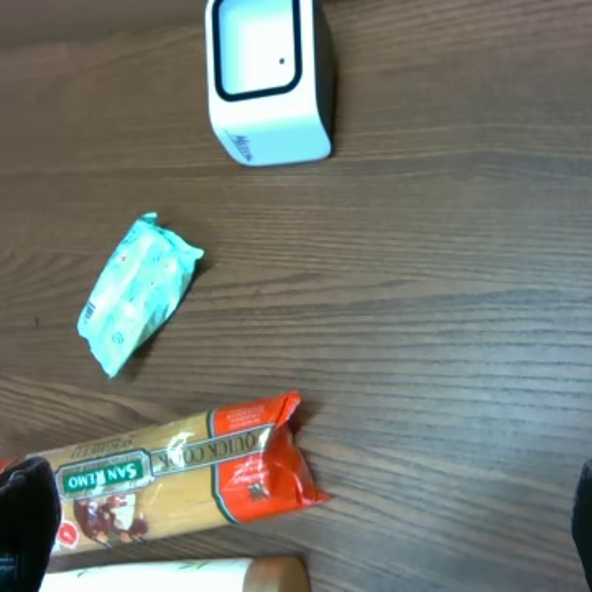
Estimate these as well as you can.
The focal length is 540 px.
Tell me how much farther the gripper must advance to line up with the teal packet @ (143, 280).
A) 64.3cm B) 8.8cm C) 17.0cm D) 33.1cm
D
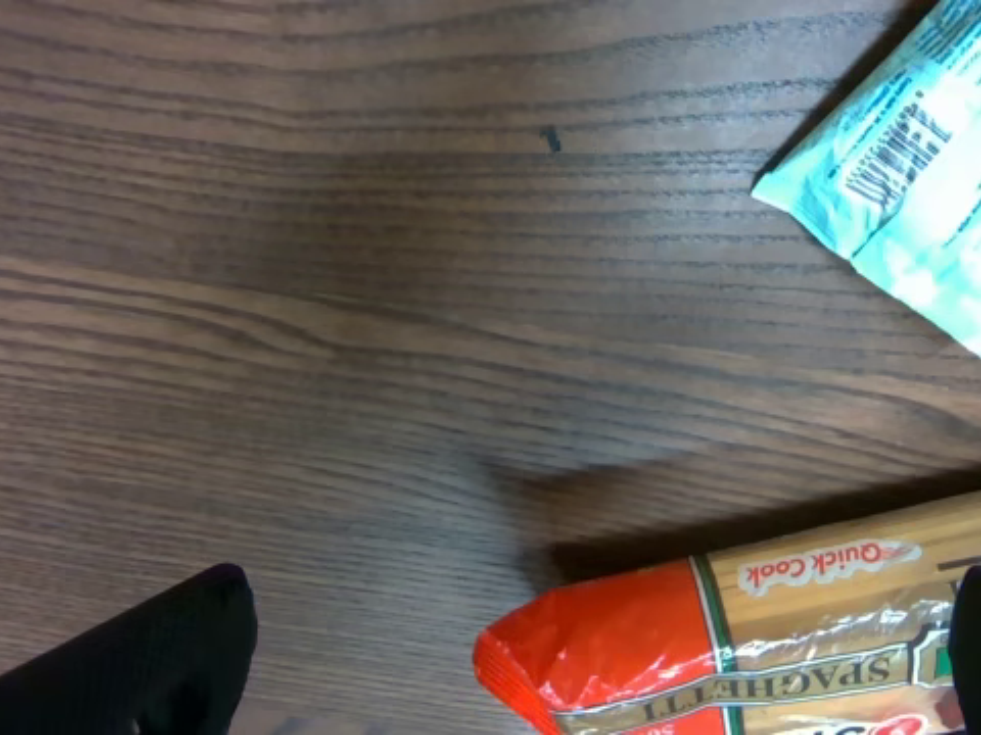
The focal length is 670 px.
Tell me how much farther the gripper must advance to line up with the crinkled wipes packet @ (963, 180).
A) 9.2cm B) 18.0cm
A
